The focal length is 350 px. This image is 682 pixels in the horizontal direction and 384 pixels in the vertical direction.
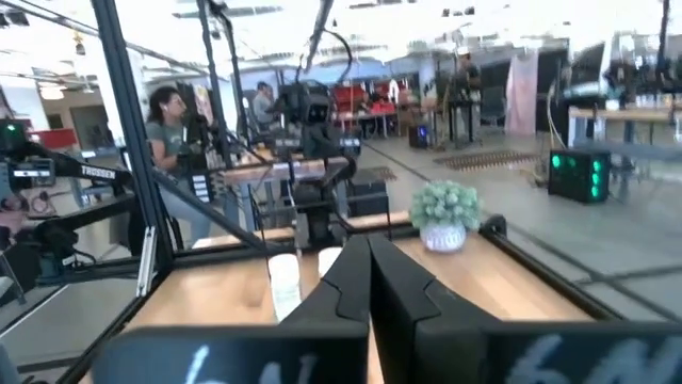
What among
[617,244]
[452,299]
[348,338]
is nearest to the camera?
[348,338]

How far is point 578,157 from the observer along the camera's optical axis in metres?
3.49

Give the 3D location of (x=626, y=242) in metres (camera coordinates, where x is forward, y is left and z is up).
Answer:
(2.459, -2.078, -0.383)

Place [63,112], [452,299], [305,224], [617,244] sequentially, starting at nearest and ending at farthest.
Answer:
[452,299] → [305,224] → [617,244] → [63,112]

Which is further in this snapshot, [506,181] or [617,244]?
[506,181]

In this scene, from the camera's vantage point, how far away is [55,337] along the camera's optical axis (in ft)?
6.36

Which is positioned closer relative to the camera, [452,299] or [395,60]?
[452,299]

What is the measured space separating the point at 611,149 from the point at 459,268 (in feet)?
13.04

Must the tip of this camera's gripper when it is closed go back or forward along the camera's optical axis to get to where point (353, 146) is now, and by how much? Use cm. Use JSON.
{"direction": "forward", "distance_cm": 59.6}

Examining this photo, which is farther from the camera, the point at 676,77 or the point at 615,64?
the point at 615,64

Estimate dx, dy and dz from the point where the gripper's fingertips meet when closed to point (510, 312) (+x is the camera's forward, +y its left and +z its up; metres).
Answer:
(0.398, -0.244, -0.164)

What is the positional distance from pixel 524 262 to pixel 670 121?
405.1 centimetres

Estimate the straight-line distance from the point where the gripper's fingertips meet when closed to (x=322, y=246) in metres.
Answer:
0.71

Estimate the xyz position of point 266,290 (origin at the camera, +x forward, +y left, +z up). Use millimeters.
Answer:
(645, 140, -190)

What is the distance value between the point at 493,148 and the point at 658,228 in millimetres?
2974

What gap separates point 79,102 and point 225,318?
14.847 feet

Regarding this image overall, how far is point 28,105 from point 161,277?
4.22m

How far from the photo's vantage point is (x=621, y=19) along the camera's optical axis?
12.589 feet

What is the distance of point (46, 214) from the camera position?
74.9cm

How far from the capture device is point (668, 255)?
2.23 m

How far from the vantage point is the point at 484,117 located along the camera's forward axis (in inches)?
212.15

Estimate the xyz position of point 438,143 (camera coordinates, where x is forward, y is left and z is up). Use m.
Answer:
(5.567, -1.591, 0.760)

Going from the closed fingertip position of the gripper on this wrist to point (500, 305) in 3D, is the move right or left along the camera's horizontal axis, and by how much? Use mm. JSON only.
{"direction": "right", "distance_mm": 235}

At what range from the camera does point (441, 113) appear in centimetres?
545.9

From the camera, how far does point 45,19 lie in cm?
356.3

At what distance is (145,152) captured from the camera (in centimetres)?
72.8

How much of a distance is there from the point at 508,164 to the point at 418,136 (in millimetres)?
1429
